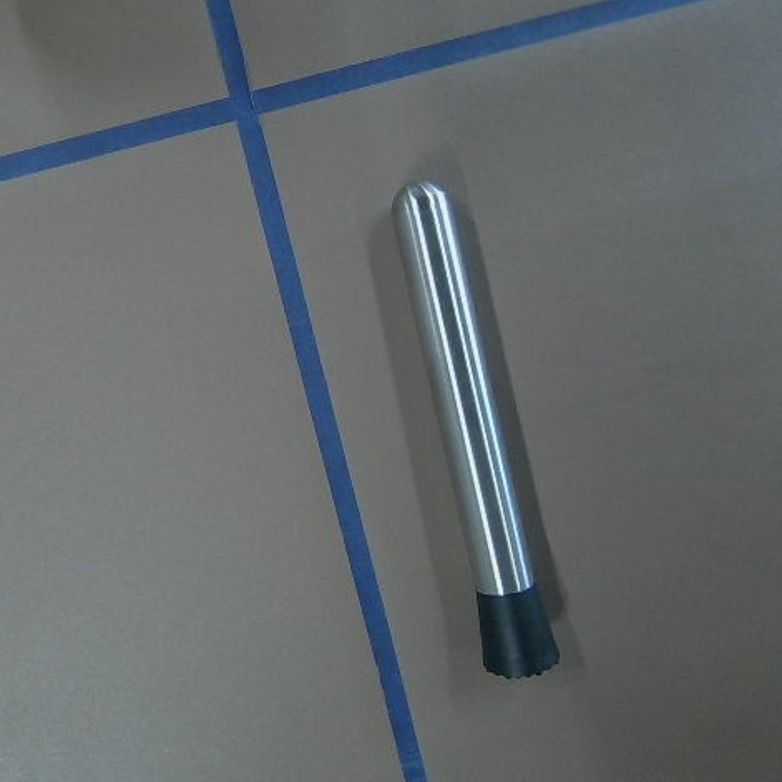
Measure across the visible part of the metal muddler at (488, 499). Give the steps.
Real size ≈ 20.6 cm
Opposite edges: (425, 183), (524, 675)
Size in the image = √((524 − 425)² + (675 − 183)²) = 502 px
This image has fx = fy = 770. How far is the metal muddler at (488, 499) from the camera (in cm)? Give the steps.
Distance = focal length × real size ÷ size in the image = 770 × 20.6 ÷ 502 = 31.6 cm
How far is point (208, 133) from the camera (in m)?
0.324
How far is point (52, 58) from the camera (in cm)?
32.0
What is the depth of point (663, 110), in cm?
32.6
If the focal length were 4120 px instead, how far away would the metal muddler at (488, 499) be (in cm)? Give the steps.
Distance = focal length × real size ÷ size in the image = 4120 × 20.6 ÷ 502 = 169.1 cm
